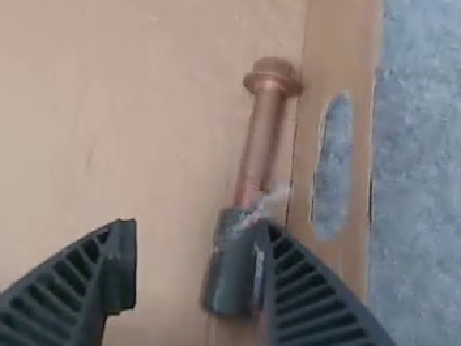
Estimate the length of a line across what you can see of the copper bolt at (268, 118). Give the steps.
Actual span ≈ 5.4 cm
Edge pixels: (263, 191), (274, 57)
Apparent span = √((274 − 263)² + (191 − 57)²) = 134 px
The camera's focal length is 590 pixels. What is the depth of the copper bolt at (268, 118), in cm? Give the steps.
Depth = focal length × actual span / apparent span = 590 × 5.4 / 134 = 23.8 cm
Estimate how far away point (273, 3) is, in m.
0.242
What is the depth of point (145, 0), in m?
0.236
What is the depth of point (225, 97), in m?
0.227
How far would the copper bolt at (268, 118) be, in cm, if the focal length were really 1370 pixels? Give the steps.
Depth = focal length × actual span / apparent span = 1370 × 5.4 / 134 = 55.2 cm
